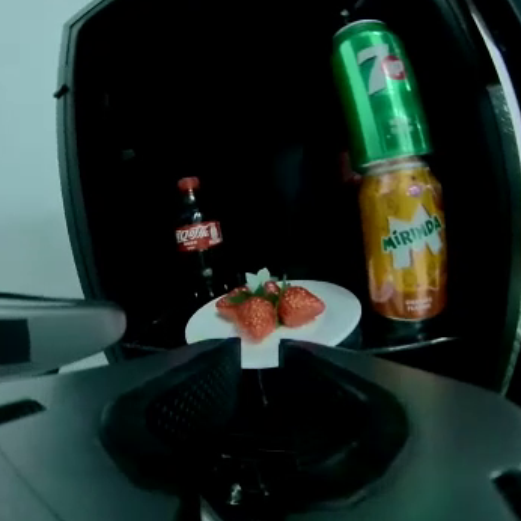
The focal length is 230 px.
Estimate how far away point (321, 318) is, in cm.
16.4
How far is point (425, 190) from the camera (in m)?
0.126
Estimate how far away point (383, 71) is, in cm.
12.0
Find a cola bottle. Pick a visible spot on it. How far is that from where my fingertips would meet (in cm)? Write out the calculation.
Where the fingertips would meet: pixel (248, 340), depth ~ 10.7 cm
Cola bottle: pixel (198, 235), depth ~ 26.6 cm
Forward = object depth - fingertip depth = 26.6 - 10.7 = 15.9 cm
Right of the fingertips ~ -7.0 cm
Down from the fingertips ~ -5.1 cm
Total distance = sqrt(forward**2 + right**2 + down**2) = sqrt(15.9**2 + (-7.0)**2 + (-5.1)**2) = 18.1 cm
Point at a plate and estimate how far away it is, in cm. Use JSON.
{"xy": [339, 318], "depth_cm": 15.9}
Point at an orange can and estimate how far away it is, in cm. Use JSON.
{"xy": [402, 211], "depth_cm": 13.1}
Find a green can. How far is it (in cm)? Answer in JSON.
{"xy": [372, 71], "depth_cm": 12.3}
